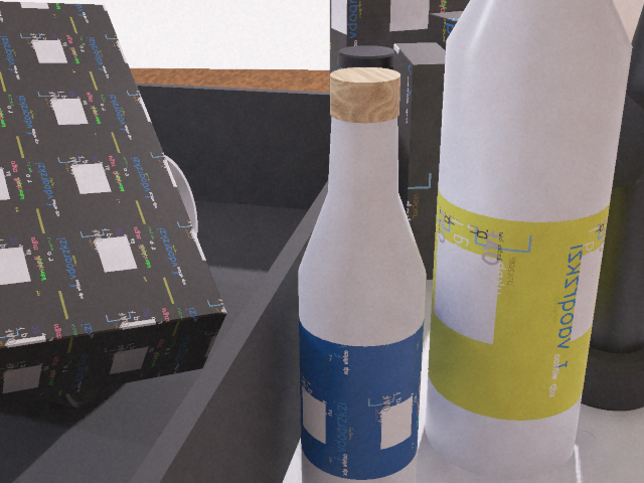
Prompt: i need the depth for the bottle at pixel 361,299
Report lengths in inches.
Response: 14.4 in

Prompt: If I'm looking through this camera, how far away is point 595,82, in inches?
Response: 14.9 in

Prompt: Quick one: point 232,299 nearer the lens than point 549,438?
Response: no

Prompt: Next: point 33,289 or point 598,362, which is closer to the camera?
Response: point 33,289

Prompt: What distance separates point 120,123 from the camera, in inches?
Response: 19.9 in

